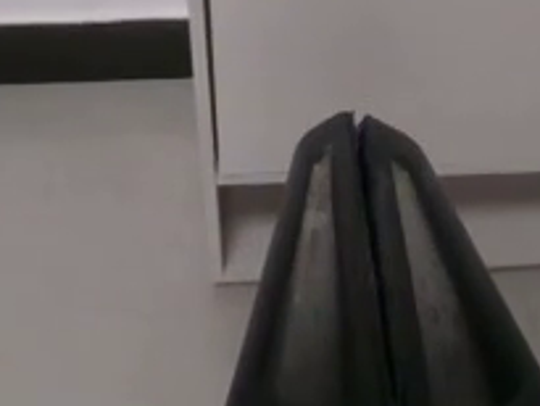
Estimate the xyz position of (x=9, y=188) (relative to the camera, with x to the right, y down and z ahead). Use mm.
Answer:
(-205, -12, 674)

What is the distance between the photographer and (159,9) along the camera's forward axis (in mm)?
701

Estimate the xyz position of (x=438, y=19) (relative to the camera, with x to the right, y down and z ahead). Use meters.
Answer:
(0.088, -0.096, 0.445)

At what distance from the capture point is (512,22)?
0.45 m

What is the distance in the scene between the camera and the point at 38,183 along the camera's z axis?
2.224 ft

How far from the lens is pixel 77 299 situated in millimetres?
621

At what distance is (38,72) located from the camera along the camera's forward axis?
0.73 m

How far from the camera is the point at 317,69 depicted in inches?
18.22

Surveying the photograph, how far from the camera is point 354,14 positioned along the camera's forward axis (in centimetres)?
43.6

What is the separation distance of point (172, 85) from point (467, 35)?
13.50 inches

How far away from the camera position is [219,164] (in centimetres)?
51.4

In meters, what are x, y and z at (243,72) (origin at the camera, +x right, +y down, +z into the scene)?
(-0.015, -0.070, 0.459)

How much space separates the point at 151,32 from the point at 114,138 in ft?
0.30

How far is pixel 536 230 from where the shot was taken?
0.65 m
